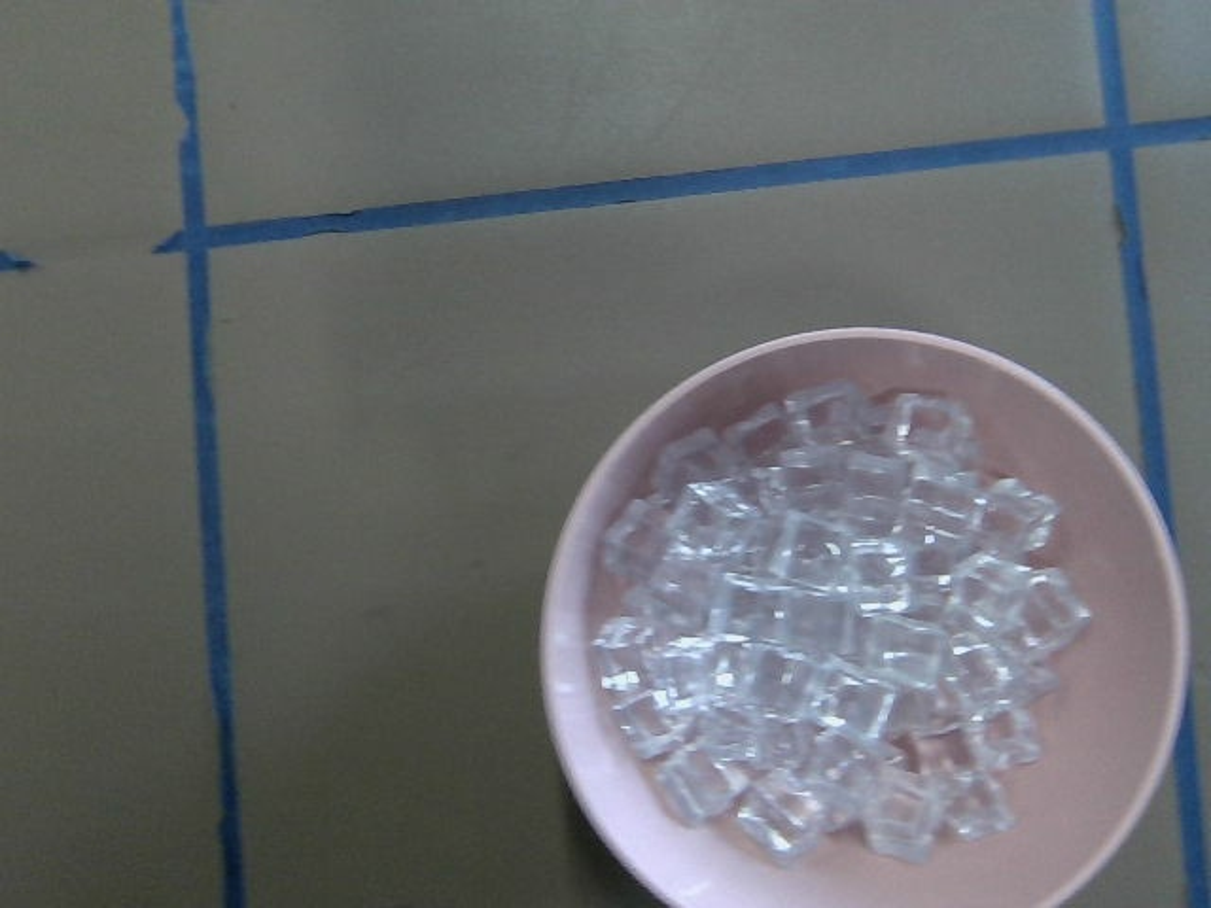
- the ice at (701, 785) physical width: 2.8 cm
